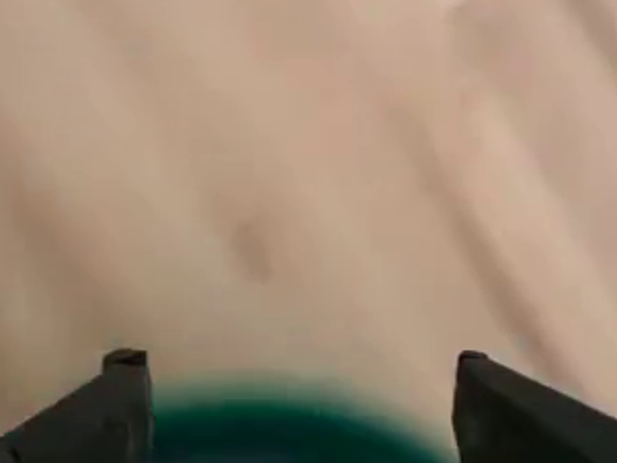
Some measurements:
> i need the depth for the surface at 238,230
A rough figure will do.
The surface at 238,230 sits about 9 in away.
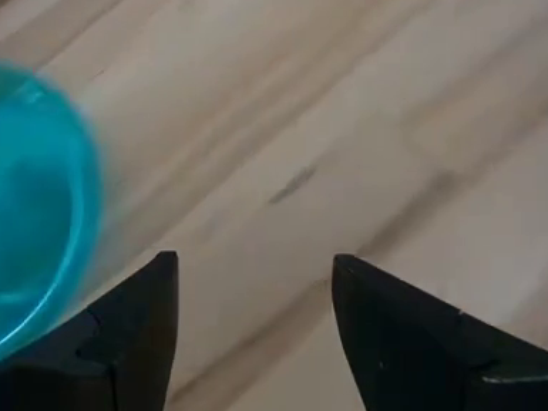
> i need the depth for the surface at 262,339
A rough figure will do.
The surface at 262,339 sits about 7 in away.
